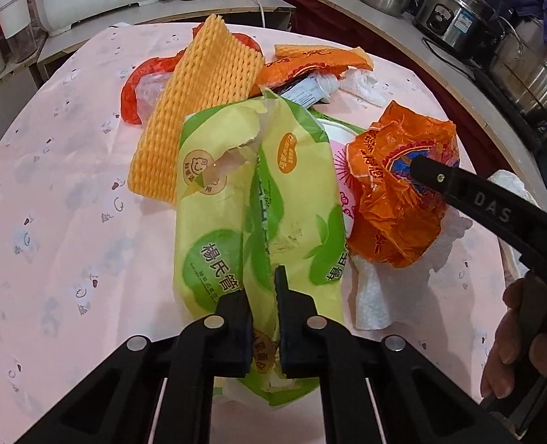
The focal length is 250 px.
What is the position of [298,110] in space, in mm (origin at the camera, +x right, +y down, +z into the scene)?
(14, -62, 132)

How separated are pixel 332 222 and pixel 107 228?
16.4 centimetres

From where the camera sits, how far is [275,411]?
0.434ft

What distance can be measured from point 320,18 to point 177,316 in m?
0.810

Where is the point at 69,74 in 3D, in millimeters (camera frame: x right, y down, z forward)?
(-308, -218, 238)

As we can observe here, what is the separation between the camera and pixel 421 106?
0.324 meters

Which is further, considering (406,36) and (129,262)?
(406,36)

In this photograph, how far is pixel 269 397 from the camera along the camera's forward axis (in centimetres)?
10.3

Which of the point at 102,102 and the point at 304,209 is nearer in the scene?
the point at 304,209

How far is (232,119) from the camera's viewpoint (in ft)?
0.366

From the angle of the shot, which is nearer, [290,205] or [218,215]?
[218,215]

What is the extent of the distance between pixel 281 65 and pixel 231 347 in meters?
0.228

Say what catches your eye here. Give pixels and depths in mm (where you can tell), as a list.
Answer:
- yellow foam net (191, 104)
- yellow-green wrapper (260, 203): 104 mm

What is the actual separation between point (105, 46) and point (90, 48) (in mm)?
36

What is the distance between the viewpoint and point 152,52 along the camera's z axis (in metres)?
0.277

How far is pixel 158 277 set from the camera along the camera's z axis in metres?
0.160

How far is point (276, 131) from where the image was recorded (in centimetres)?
12.2

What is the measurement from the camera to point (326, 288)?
134mm
